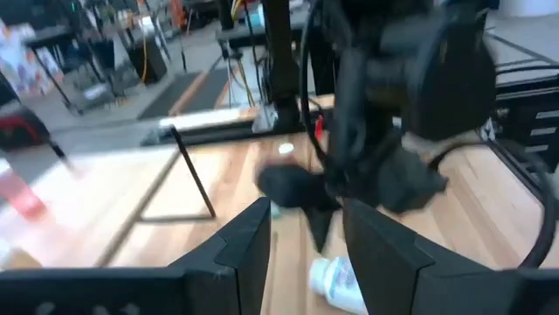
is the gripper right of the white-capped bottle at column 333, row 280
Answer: no
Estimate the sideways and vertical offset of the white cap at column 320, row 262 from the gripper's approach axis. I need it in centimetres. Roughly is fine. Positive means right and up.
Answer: [4, -18]
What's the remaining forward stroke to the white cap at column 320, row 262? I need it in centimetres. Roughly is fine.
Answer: 18
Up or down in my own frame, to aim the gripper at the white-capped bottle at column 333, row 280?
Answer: down
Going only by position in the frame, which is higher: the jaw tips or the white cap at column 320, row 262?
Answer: the jaw tips
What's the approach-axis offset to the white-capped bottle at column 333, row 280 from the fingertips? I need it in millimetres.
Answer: 151
